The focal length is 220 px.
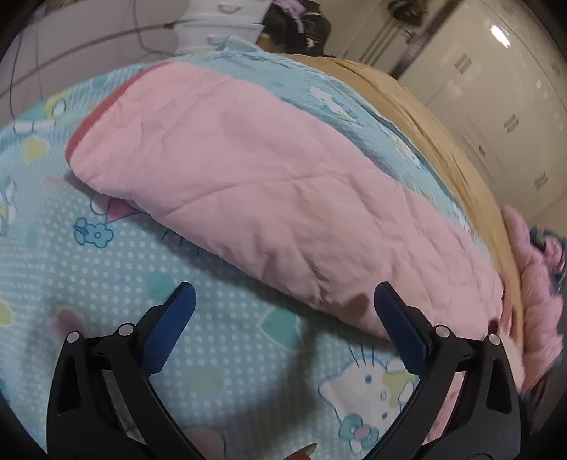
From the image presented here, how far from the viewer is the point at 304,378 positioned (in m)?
0.113

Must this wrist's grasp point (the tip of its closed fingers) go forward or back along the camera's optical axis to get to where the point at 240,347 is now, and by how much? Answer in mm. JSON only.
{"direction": "back", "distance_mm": 22}

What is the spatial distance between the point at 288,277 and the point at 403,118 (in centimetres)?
61.3

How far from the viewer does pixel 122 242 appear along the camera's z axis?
10.3 cm

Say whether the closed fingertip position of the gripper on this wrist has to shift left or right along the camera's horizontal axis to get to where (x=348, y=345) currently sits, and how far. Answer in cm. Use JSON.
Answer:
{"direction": "right", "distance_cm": 4.7}

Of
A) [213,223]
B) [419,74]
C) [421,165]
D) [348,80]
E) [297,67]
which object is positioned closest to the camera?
[213,223]

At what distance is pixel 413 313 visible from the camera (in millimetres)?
76

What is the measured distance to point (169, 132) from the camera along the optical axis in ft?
0.373

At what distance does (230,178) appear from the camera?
0.114m

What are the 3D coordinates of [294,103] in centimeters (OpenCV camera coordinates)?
(1.4, -15.0, 23.9)

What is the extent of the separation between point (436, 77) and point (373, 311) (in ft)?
8.244

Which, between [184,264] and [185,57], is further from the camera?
[185,57]

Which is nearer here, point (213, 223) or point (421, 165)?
point (213, 223)

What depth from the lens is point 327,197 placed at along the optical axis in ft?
0.449

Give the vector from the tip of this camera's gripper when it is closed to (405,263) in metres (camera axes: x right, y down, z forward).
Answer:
(0.093, -0.006, 0.014)

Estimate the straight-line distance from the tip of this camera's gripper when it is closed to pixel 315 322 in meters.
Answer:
0.037

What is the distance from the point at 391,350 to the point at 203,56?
1.492 ft

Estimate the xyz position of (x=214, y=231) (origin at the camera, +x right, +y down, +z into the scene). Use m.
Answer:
(-0.034, 0.003, 0.106)

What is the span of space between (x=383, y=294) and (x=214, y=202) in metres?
0.097

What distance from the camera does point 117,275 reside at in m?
0.094

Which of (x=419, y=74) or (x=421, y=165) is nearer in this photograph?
(x=421, y=165)

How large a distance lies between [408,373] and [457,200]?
1.380 ft

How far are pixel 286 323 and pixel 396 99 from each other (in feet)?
2.651

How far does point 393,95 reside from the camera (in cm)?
62.1

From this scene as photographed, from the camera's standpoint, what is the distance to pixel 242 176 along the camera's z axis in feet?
0.387

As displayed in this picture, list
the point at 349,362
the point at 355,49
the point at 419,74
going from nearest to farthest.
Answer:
the point at 349,362
the point at 419,74
the point at 355,49

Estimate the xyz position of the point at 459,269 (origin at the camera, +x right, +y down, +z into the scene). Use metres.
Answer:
(0.209, 0.052, 0.193)
